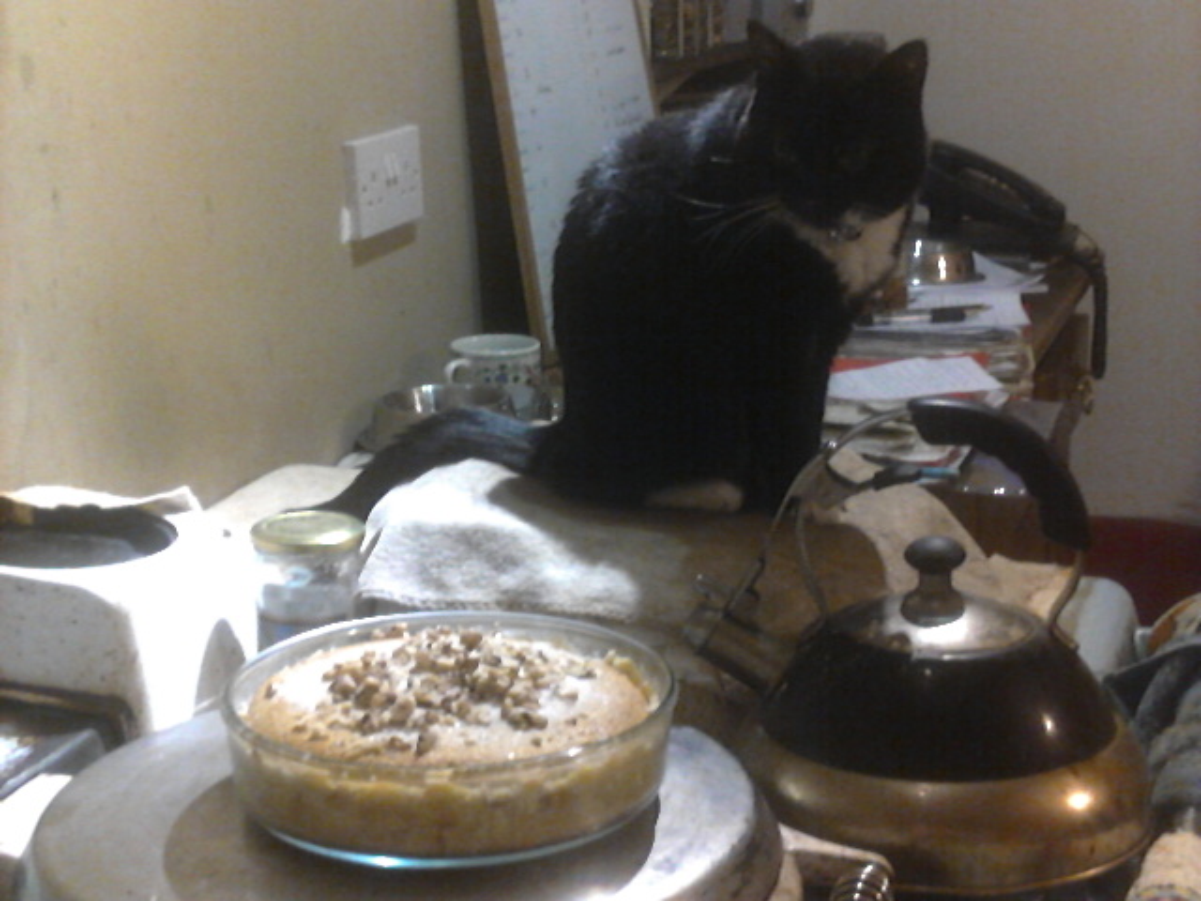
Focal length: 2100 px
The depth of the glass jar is 1.4 m.
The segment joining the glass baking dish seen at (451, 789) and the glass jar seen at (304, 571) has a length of 0.4 m.
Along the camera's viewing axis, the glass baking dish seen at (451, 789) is 1.0 m out.
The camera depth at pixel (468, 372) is 2.0 m.
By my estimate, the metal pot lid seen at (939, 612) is 1.2 m from the camera.
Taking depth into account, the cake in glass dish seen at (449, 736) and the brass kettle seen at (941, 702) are 0.3 m apart.
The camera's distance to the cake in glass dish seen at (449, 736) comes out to 1.0 m.
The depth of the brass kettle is 1.2 m.
